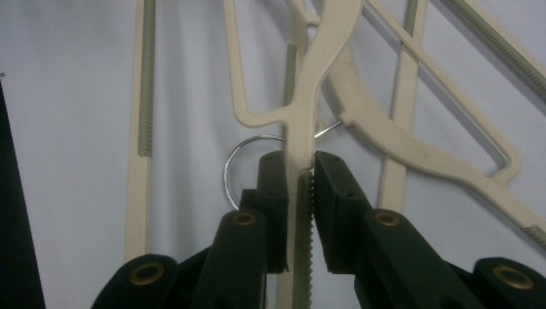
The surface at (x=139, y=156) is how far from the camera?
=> 157 millimetres
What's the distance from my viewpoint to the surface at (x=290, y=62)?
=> 181 millimetres
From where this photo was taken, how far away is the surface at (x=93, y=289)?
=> 139 millimetres
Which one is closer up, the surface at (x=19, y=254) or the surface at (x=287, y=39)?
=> the surface at (x=19, y=254)
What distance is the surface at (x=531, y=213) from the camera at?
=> 154 millimetres
